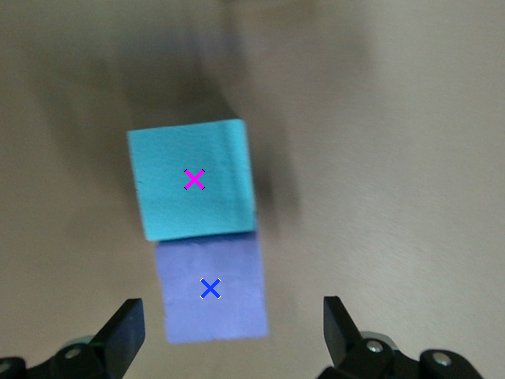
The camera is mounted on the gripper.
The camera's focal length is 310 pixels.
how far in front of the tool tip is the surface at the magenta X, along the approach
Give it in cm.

0.7cm

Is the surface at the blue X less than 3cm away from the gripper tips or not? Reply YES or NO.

YES

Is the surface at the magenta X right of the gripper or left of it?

left

